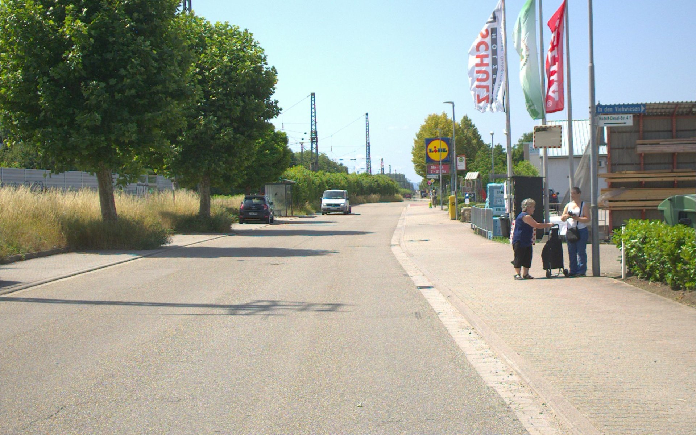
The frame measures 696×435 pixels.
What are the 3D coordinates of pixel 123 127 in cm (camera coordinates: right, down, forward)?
(-639, -245, 3564)

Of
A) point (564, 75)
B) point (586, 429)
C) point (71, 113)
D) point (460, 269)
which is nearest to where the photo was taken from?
point (586, 429)

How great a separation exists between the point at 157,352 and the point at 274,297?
6.94 meters

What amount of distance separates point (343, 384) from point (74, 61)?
27.7m

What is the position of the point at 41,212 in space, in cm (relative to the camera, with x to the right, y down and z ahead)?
(-869, -2, 3543)

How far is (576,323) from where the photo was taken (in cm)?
1470

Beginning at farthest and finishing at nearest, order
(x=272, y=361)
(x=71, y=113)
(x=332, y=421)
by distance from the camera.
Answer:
(x=71, y=113)
(x=272, y=361)
(x=332, y=421)

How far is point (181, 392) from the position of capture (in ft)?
32.2

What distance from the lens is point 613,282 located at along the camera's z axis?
20.4 metres

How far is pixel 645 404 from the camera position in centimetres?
895

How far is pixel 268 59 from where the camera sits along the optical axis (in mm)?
53626

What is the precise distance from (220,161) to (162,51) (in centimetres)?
1730

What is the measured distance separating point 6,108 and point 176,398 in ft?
91.4

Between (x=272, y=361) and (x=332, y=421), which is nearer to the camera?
(x=332, y=421)

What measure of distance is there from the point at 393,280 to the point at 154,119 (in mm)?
14574

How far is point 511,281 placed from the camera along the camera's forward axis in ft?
70.9

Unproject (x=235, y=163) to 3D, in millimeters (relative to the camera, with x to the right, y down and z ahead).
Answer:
(-4770, -2146, 53922)

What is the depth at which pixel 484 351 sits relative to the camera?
1253 cm

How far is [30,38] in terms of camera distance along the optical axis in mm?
34357

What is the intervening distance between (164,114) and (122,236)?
4.00 meters

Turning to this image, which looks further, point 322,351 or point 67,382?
point 322,351

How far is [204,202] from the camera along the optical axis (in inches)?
2401
